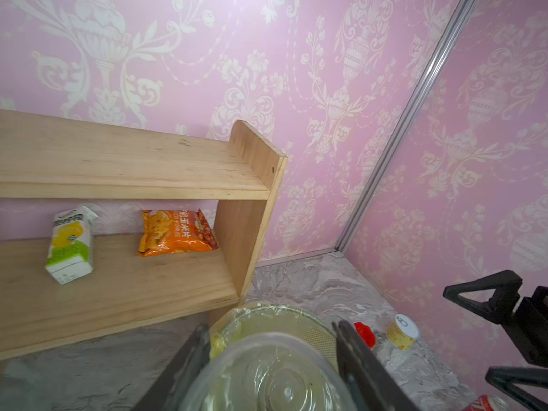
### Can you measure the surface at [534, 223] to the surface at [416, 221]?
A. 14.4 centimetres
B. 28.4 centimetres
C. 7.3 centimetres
B. 28.4 centimetres

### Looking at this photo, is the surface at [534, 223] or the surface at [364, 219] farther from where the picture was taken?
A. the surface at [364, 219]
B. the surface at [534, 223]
A. the surface at [364, 219]

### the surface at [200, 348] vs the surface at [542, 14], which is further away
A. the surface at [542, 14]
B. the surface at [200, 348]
A. the surface at [542, 14]

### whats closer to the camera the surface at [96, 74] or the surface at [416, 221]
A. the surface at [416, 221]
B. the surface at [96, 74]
B. the surface at [96, 74]

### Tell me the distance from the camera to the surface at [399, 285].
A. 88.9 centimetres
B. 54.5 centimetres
A. 88.9 centimetres

